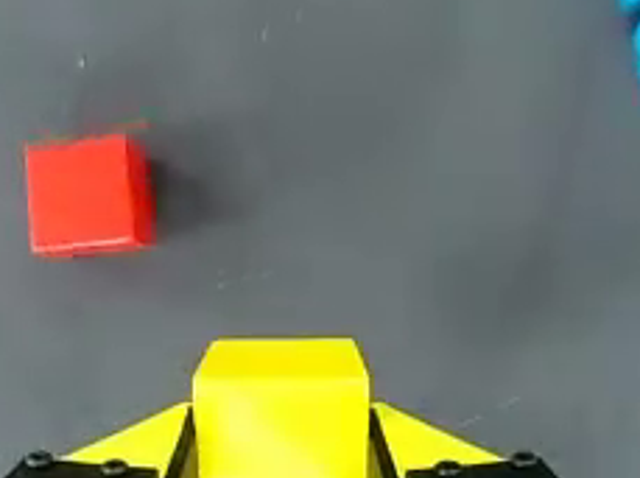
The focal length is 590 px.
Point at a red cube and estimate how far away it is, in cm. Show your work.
Pixel: (90, 197)
Opposite edges: (87, 136), (94, 257)
Size in the image = sqrt((94 - 87)**2 + (257 - 136)**2) = 121 px
Physical size ~ 3.3 cm
Distance = focal length * physical size / size in the image = 590 * 3.3 / 121 = 16.1 cm
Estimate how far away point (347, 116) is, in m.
0.189
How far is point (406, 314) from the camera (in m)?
0.184
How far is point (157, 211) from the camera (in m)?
0.183
